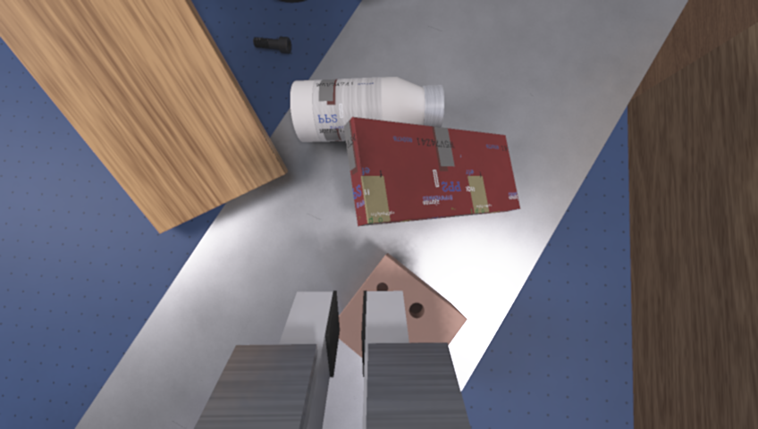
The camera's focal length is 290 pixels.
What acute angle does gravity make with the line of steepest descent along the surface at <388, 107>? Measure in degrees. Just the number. 66
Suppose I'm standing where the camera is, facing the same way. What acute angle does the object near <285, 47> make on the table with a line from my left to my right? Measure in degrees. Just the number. 8
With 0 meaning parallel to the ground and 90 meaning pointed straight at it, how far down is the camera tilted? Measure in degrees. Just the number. 83
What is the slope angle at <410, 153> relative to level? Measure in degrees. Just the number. 33
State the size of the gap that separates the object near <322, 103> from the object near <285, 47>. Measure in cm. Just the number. 4
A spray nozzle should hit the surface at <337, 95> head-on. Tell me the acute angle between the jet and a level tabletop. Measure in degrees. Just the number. 88
